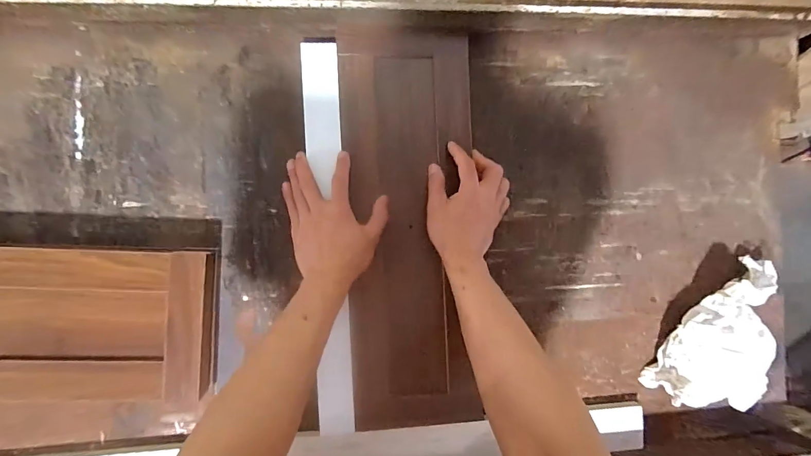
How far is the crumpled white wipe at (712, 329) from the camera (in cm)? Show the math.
Opposite edges: (775, 269), (671, 404)
Physical size ≈ 23.8 cm
Size in pixels = √((775 - 671)² + (404 - 269)²) = 170 px
Focal length ≈ 370 px
Depth = focal length · physical size / size in pixels = 370 · 23.8 / 170 = 51.8 cm
